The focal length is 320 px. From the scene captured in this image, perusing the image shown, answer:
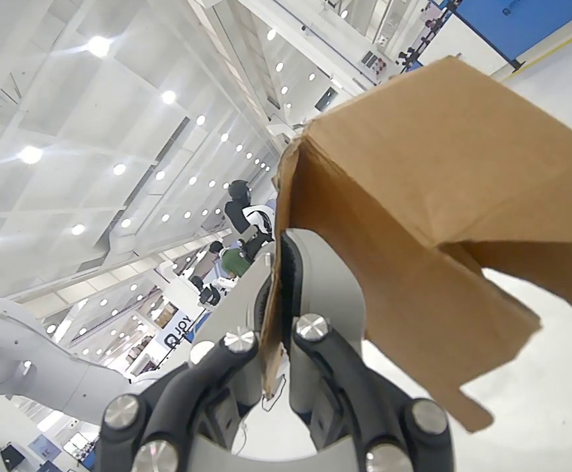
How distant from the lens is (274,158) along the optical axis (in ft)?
22.871

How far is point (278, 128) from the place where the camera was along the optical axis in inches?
258.04

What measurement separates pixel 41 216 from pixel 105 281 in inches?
74.00

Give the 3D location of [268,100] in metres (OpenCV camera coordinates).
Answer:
(-0.320, -2.729, 6.542)

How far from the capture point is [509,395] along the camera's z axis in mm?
342

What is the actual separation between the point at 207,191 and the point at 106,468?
7004 millimetres

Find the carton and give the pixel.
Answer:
(450, 194)

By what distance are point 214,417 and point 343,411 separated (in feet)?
0.099

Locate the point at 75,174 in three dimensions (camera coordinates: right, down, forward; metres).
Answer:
(-3.126, -0.930, 4.523)

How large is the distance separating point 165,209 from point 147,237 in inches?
28.05

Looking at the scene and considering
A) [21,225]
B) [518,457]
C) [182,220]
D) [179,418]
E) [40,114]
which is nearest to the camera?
[179,418]

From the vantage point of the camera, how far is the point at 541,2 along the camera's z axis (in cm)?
311.4

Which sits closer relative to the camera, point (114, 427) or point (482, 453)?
point (114, 427)

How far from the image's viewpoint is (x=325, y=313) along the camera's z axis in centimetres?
9.4

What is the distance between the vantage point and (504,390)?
351 mm

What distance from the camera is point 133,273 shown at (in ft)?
20.338

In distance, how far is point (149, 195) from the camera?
620.9 cm

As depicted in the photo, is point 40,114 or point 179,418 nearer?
point 179,418
